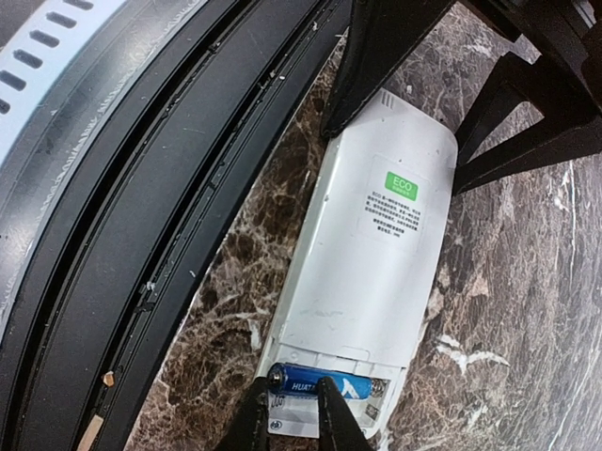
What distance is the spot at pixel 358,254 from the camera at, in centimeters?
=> It's roughly 10.6 cm from the lens.
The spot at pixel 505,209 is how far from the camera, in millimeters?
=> About 159 mm.
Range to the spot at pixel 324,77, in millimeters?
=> It's 128 mm away.
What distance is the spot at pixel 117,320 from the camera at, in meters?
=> Roughly 0.097 m.
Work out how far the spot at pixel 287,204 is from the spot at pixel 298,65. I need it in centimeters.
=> Roughly 6.1 cm in a straight line.
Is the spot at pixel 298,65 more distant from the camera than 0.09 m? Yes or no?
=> Yes.
